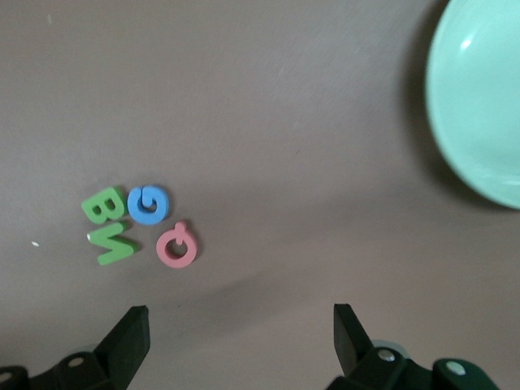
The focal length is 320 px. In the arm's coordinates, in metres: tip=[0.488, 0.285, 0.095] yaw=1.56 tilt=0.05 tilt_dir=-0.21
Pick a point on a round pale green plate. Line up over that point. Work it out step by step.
Round pale green plate: pixel (474, 60)
Where the gripper would land: (249, 247)
Error right in the picture ~ 0.172 m
Error up in the picture ~ 0.147 m
Picture right, in the arm's axes = (cos(yaw), sin(yaw)) = (cos(1.56), sin(1.56)) = (0.011, 1.000)
Picture up, in the arm's axes = (-sin(yaw), cos(yaw)) = (-1.000, 0.011)
Move = error right * picture right + error up * picture up = 0.172 * (0.011, 1.000) + 0.147 * (-1.000, 0.011) = (-0.145, 0.174) m
New position = tip + move = (0.488, 0.285) + (-0.145, 0.174) = (0.343, 0.459) m
Distance to move = sqrt((-0.145)**2 + 0.174**2) = 0.226 m
Lined up before moving (within 0.02 m)? 0.226 >= 0.02, so no
